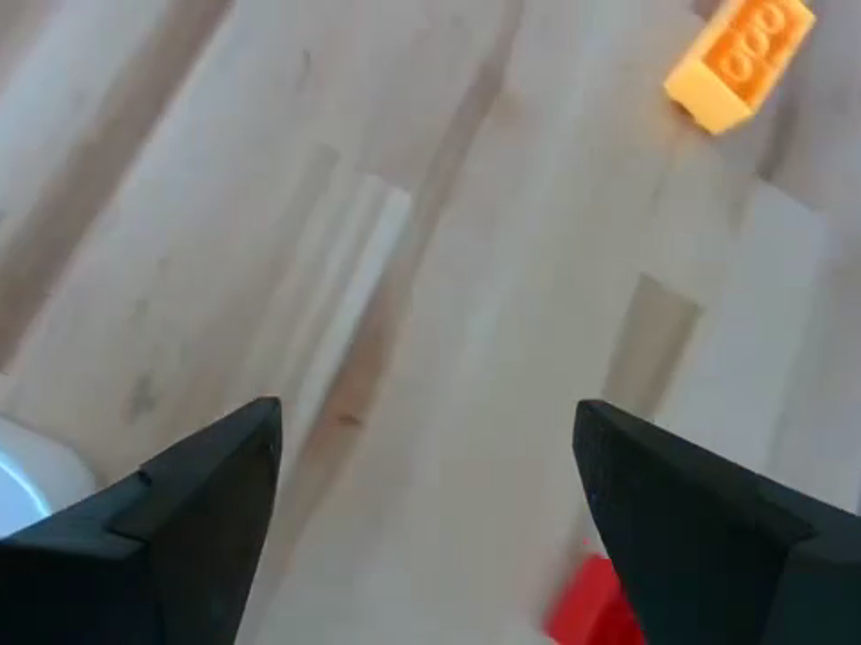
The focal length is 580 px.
1. Am I, at my fingertips, closer than 45 cm to the orange block @ (738,42)? (Y/N)
Y
2. where's the red block @ (594,601) from the tool tip, lateral vertical and depth
I need it in cm. Number only. Positive means right and down and forward.
6.1, 10.1, 5.8
